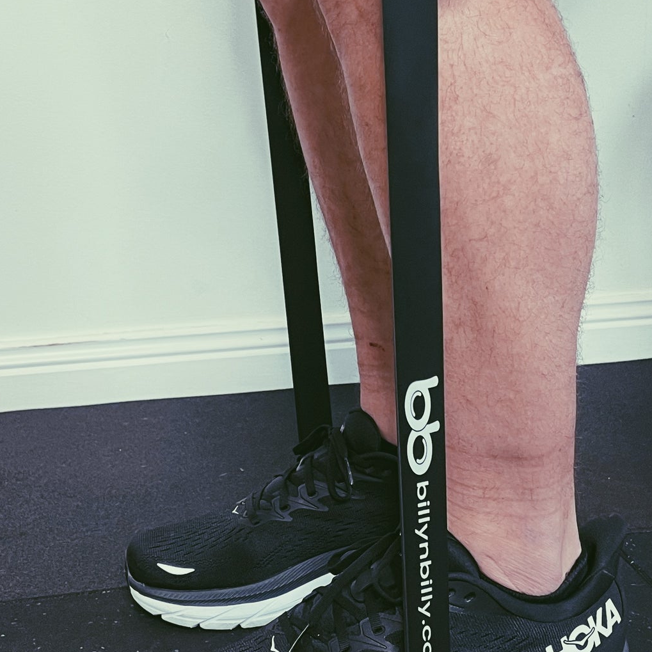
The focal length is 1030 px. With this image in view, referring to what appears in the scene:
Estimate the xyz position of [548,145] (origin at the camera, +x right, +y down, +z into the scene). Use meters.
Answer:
(0.16, -0.13, 0.71)

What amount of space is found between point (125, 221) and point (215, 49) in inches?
11.9

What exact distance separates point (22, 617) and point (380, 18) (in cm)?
69

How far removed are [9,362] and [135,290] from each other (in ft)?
0.72

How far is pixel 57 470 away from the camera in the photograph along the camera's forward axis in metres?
1.42

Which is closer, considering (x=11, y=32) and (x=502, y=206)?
(x=502, y=206)

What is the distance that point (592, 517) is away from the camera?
4.02 feet

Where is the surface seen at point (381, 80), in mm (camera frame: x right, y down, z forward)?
(39, -175, 726)

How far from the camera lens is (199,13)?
1.55 m

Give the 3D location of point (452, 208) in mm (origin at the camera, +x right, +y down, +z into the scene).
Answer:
(88, -81, 710)

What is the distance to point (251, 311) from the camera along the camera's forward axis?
1687mm

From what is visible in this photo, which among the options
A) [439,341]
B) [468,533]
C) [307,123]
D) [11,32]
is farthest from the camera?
[11,32]

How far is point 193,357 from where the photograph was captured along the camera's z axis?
65.9 inches

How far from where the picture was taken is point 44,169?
158 centimetres

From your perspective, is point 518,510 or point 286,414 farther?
point 286,414

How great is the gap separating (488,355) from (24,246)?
1052 mm

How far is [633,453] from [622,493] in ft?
0.44

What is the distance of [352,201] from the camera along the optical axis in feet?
3.21

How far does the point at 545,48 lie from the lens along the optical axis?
0.72 meters

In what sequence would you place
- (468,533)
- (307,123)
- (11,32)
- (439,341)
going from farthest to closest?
(11,32), (307,123), (468,533), (439,341)

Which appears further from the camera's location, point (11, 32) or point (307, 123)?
point (11, 32)

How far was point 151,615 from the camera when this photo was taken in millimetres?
1032

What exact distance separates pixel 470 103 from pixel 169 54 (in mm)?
966
